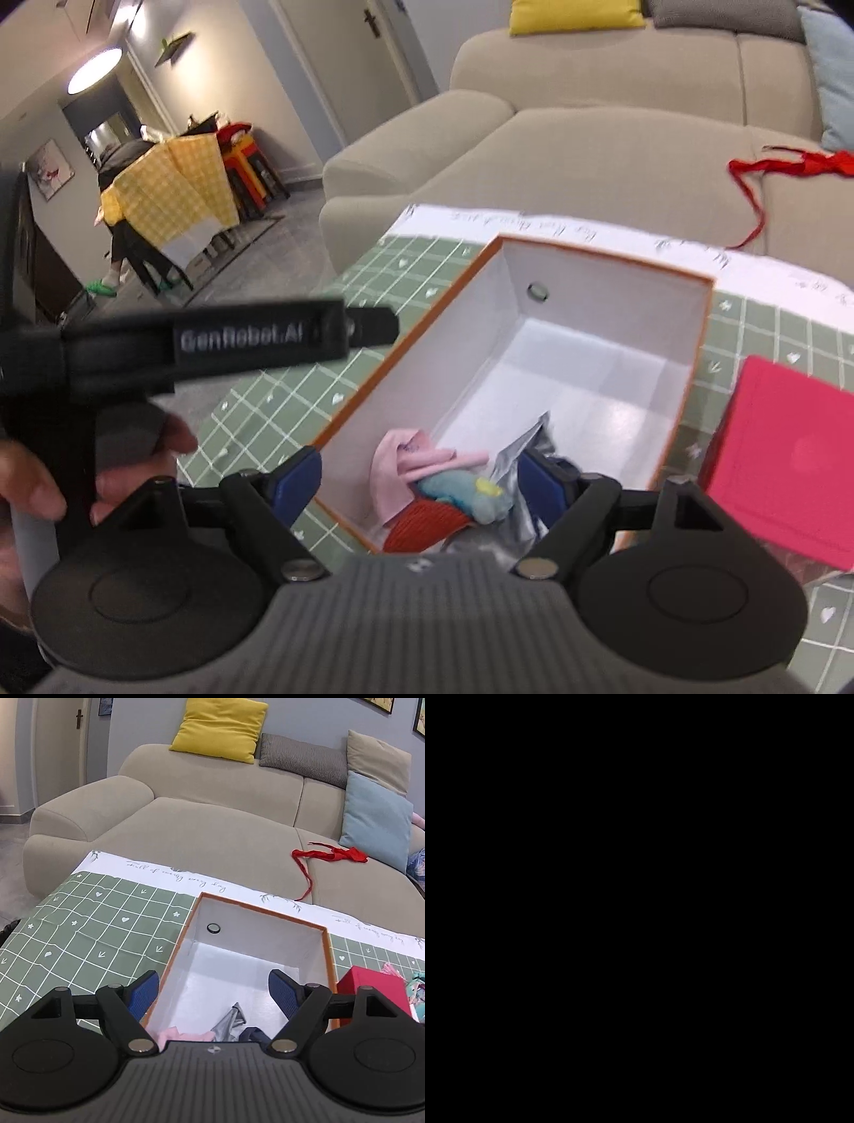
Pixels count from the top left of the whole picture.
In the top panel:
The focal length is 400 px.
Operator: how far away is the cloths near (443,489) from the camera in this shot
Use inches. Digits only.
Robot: 11.2
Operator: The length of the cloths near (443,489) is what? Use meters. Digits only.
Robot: 0.064
